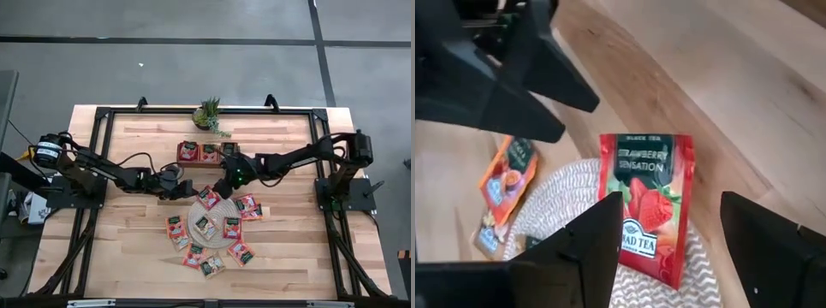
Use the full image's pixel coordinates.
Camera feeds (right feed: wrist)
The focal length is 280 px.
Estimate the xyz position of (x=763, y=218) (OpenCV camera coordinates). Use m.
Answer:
(0.041, 0.018, 0.075)

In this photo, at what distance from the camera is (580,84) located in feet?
0.590

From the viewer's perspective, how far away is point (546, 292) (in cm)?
4.4

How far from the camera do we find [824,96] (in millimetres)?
110

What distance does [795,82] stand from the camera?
11.9cm

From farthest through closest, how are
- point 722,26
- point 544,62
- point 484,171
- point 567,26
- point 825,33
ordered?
point 484,171 → point 567,26 → point 544,62 → point 722,26 → point 825,33

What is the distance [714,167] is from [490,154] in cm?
25.1

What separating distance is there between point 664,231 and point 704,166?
0.040m

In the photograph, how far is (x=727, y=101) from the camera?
0.140m

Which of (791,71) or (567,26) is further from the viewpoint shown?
(567,26)

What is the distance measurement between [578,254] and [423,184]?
462 millimetres

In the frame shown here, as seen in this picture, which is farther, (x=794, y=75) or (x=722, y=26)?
(x=722, y=26)

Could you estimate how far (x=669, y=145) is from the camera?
0.141 meters

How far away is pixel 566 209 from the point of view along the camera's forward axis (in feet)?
0.672

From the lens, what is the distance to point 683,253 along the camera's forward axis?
5.27 inches

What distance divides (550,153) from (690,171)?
13.7 centimetres

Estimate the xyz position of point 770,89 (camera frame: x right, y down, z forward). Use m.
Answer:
(0.073, -0.031, 0.126)
